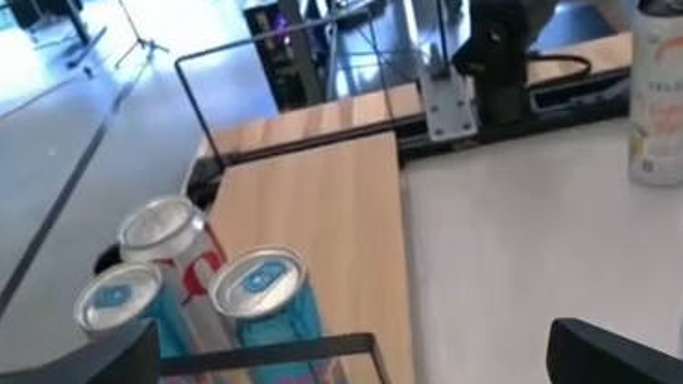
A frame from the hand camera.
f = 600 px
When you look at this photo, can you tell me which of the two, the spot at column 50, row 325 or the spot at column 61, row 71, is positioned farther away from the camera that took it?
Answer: the spot at column 61, row 71
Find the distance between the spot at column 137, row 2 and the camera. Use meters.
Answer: 4.78 m
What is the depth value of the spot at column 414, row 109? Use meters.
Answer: 0.77 m
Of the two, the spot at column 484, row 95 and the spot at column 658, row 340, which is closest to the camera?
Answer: the spot at column 658, row 340
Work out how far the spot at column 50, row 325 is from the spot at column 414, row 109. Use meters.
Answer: 1.68 m
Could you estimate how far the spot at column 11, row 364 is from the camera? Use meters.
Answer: 1.81 m
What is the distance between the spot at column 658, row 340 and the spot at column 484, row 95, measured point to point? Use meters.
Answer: 0.32 m
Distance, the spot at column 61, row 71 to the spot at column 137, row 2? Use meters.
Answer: 0.98 m
